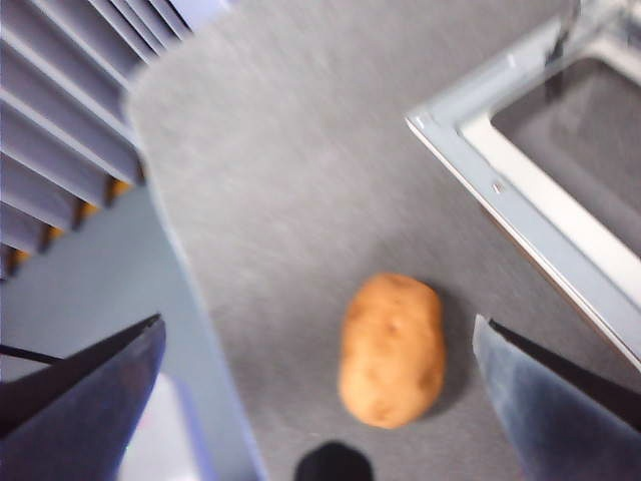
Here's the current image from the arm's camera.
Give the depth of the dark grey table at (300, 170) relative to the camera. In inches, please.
Around 15.5 in.
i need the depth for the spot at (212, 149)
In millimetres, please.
Around 438 mm.
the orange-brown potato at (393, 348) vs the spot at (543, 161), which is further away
The spot at (543, 161).
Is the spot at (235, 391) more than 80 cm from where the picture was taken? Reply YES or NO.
NO.
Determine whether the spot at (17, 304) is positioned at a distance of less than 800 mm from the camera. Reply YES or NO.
NO.
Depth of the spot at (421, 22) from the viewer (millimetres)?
Around 411 mm.
